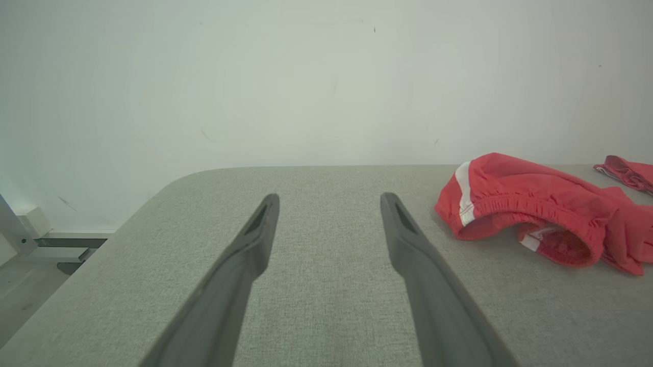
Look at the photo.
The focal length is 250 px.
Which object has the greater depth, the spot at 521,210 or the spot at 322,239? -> spot at 322,239
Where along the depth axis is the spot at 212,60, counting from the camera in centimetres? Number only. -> 53.5
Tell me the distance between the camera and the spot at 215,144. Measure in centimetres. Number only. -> 61.8
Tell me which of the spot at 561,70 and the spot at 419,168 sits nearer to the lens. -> spot at 419,168
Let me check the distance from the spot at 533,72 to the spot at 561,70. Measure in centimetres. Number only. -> 7.5
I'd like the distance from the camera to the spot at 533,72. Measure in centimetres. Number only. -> 56.8
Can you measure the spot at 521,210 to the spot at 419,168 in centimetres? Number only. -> 23.6
